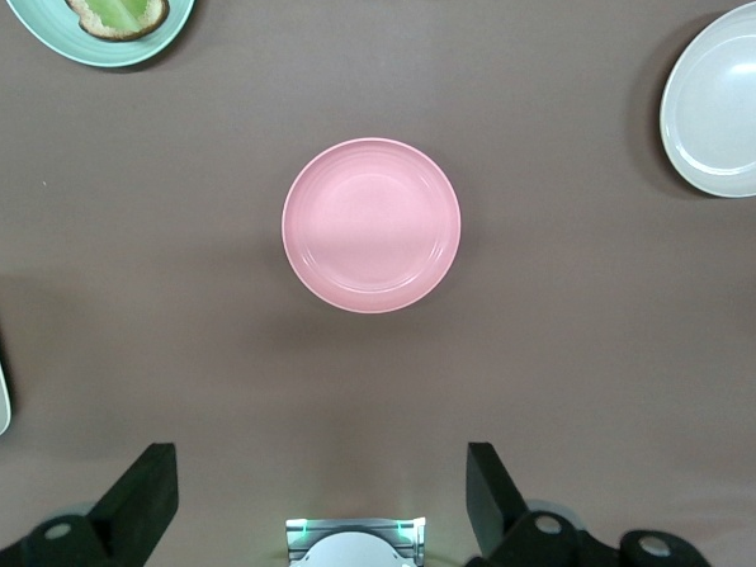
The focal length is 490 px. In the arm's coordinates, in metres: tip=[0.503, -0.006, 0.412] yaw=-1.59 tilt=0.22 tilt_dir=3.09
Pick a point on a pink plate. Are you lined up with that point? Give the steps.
Pink plate: pixel (372, 225)
Going straight down, the gripper lands at: (347, 211)
Error right in the picture ≈ 0.029 m
Error up in the picture ≈ -0.015 m
Picture right, in the arm's axes = (cos(yaw), sin(yaw)) = (cos(-1.59), sin(-1.59)) = (-0.019, -1.000)
Picture up, in the arm's axes = (-sin(yaw), cos(yaw)) = (1.000, -0.019)
Move = error right × picture right + error up × picture up = 0.029 × (-0.019, -1.000) + (-0.015) × (1.000, -0.019) = (-0.016, -0.029) m
Goal = tip + move = (0.503, -0.006) + (-0.016, -0.029) = (0.487, -0.035) m
Distance to move = √((-0.016)² + (-0.029)²) = 0.033 m
Lined up (within 0.02 m)? 0.033 ≥ 0.02, so no
